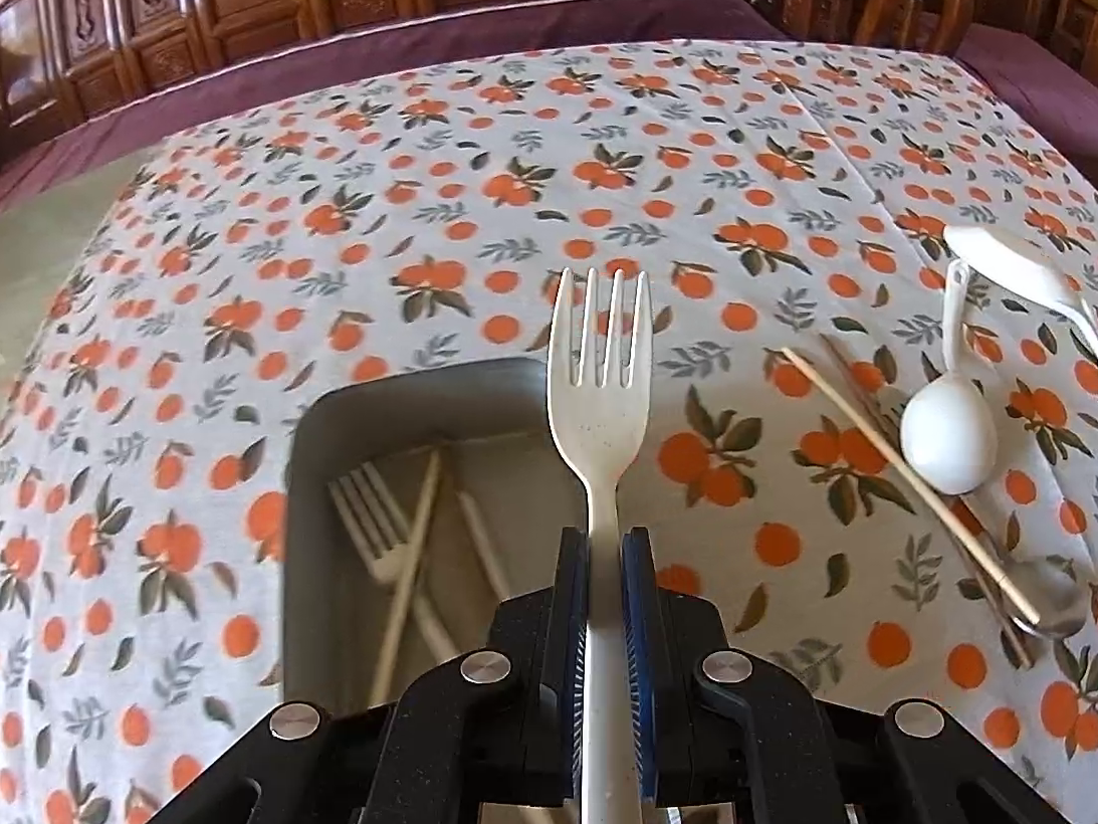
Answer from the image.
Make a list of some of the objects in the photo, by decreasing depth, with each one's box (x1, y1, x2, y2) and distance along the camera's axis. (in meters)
- metal fork: [328, 462, 462, 662], 0.256 m
- wooden chopstick: [369, 447, 443, 705], 0.239 m
- metal spoon: [1005, 558, 1090, 641], 0.227 m

